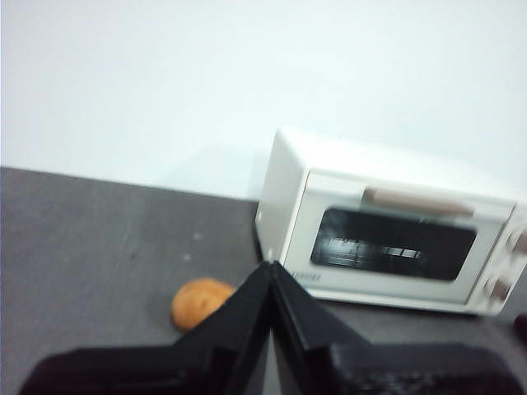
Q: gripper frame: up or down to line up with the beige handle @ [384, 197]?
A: down
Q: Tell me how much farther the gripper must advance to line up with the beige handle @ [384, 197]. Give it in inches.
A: 12.2 in
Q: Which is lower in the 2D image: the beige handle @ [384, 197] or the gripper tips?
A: the gripper tips
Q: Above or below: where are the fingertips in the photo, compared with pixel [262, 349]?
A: above
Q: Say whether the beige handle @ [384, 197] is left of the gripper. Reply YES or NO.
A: NO
